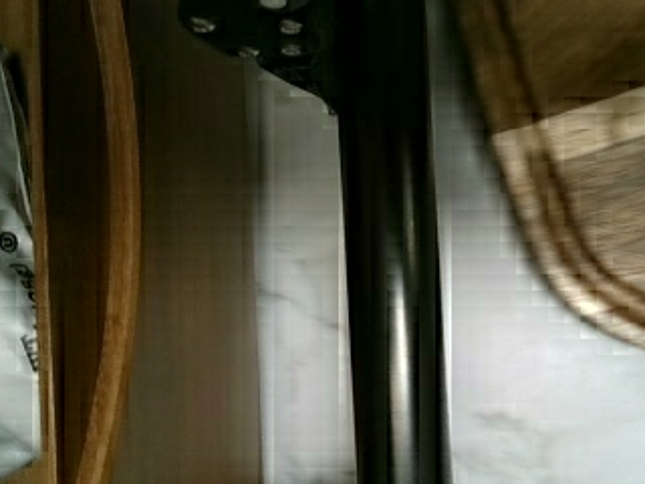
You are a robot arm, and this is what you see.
distance point <531, 325> to point <462, 434> (millimetres) ... 44
depth to point <462, 434> (millimetres) ... 212
point <631, 287> distance to camera (millimetres) ... 188
point <629, 73> camera distance (millimetres) ... 190
